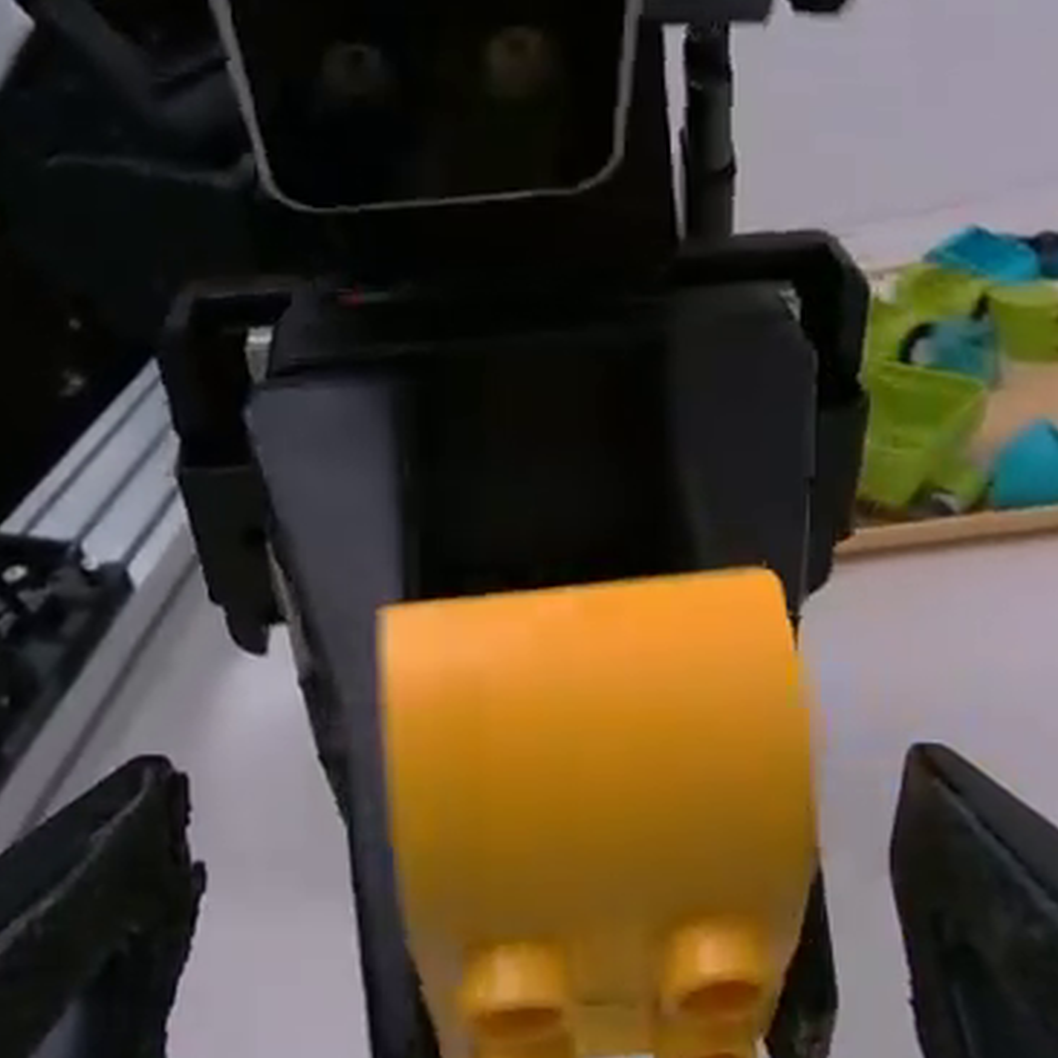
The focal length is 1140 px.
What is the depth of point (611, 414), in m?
0.14
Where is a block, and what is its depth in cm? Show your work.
Pixel: (596, 776)
Endpoints: (395, 845), (817, 818)
Size in the image = √((817 - 395)² + (845 - 818)²) = 423 px
Real size ≈ 3.1 cm
Distance from the camera = focal length × real size / size in the image = 1140 × 3.1 / 423 = 8.4 cm
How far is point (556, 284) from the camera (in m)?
0.16
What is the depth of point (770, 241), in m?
0.17
